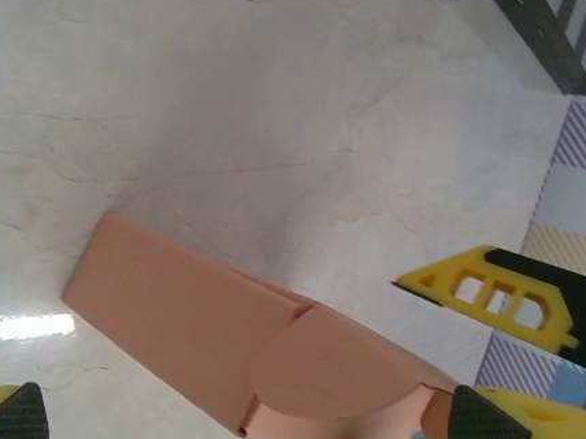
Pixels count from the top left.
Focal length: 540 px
The depth of the surface at (99,129) is 20.0 centimetres.
In this image, the depth of the box located at (210,333) is roughly 17.2 centimetres.
The surface at (527,391) lies at roughly 78.7 centimetres from the camera.
The picture puts the surface at (427,404) at a depth of 15.8 centimetres.
